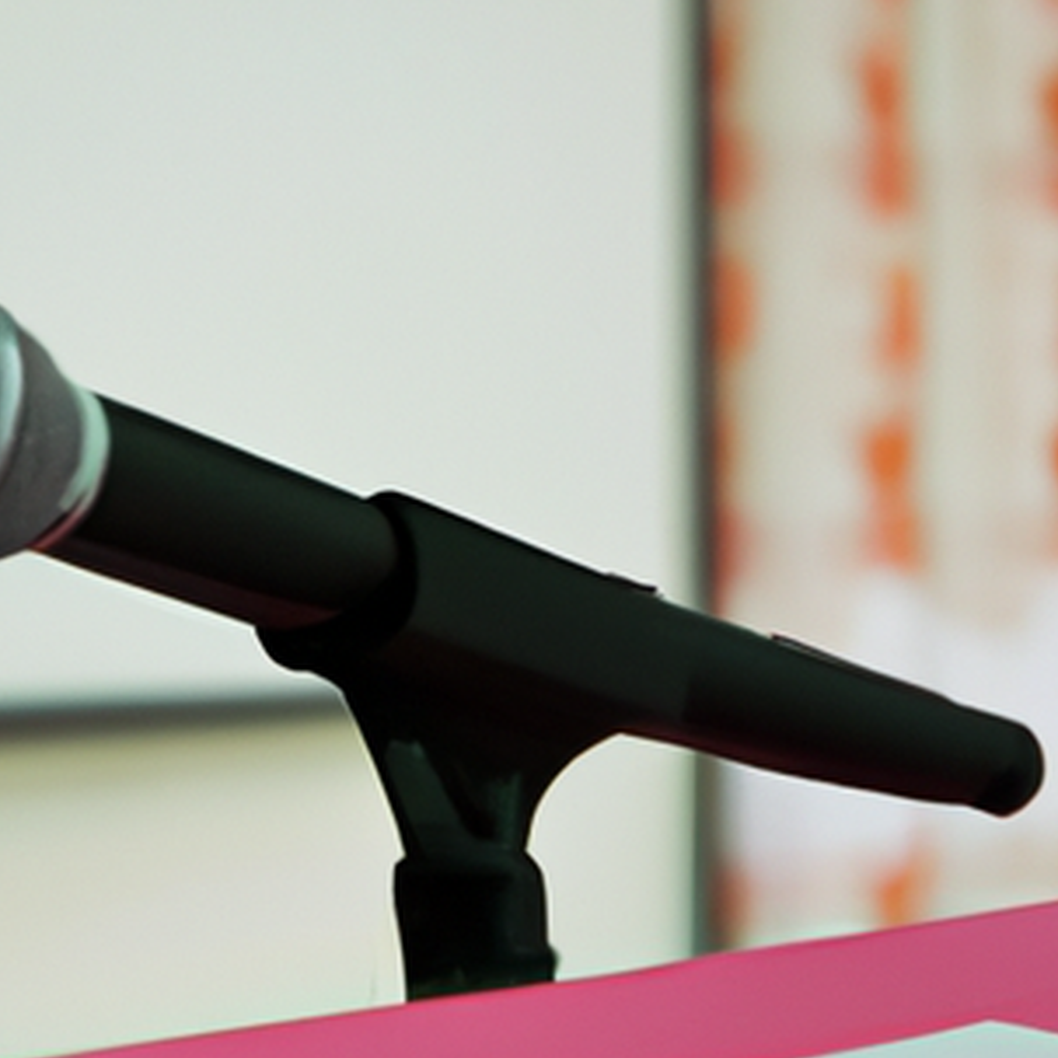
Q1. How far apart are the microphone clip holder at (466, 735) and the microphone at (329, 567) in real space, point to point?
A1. approximately 0.068 m

